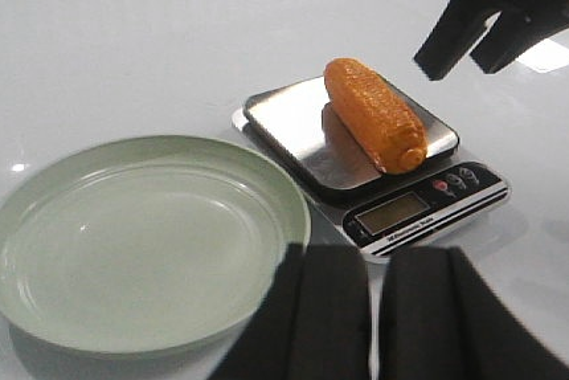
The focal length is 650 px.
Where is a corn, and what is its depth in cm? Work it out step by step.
Pixel: (373, 113)
Endpoints: (351, 131), (398, 95)
Size in pixels = √((398 − 351)² + (131 − 95)²) = 59 px
Physical size ≈ 4.5 cm
Distance = focal length × physical size / size in pixels = 650 × 4.5 / 59 = 49.6 cm
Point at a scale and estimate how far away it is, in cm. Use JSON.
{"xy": [383, 212], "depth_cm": 46.2}
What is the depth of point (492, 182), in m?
0.507
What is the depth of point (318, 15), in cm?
77.8
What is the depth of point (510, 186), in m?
0.506
